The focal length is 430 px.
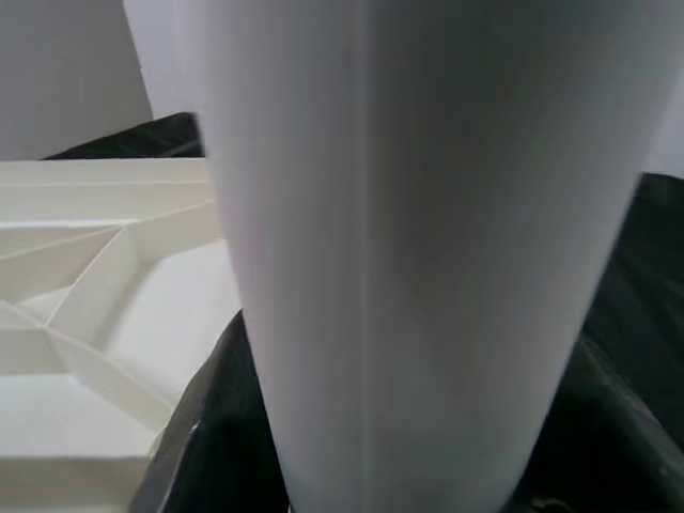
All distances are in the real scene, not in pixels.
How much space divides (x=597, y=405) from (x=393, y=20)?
55mm

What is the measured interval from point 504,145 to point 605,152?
0.040ft

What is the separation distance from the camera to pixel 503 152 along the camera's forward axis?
0.044 meters

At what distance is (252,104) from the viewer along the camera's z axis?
4.6 cm

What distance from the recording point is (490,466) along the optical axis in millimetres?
57

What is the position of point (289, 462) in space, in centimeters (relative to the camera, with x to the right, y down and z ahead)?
(-0.8, 3.0, 6.1)

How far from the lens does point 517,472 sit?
0.061m

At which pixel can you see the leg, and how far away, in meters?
(406,246), 0.049 meters

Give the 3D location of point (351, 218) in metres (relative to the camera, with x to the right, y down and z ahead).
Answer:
(0.001, -0.004, 0.048)

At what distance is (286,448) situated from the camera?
60 mm

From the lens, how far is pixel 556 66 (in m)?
0.041

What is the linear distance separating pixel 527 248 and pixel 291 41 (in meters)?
0.034

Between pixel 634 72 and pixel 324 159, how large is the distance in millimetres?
32

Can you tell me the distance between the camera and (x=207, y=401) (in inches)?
2.30

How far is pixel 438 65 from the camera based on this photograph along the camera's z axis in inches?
1.59
